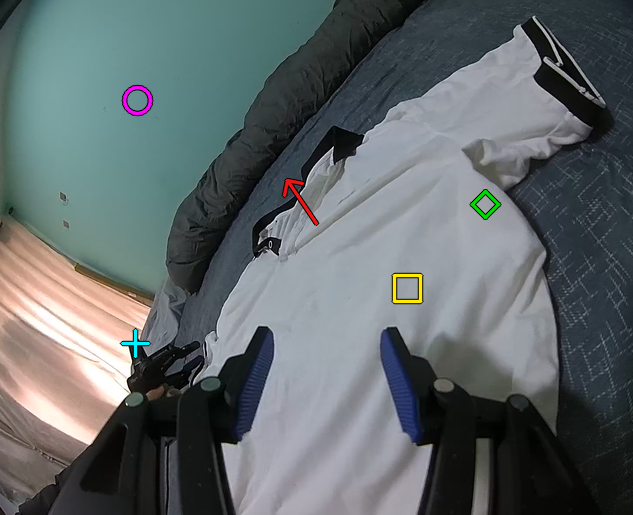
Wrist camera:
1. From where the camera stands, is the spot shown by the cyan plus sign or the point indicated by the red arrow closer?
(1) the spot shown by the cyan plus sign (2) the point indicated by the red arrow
1
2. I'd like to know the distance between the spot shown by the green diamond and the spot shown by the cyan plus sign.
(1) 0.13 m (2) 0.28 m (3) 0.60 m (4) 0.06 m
3
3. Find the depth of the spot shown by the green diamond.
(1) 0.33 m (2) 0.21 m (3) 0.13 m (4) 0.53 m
3
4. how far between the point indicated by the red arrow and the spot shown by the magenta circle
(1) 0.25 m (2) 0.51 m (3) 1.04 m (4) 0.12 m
3
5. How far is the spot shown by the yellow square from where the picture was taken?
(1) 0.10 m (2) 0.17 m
2
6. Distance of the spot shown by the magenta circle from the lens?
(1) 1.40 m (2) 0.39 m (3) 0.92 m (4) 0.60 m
3
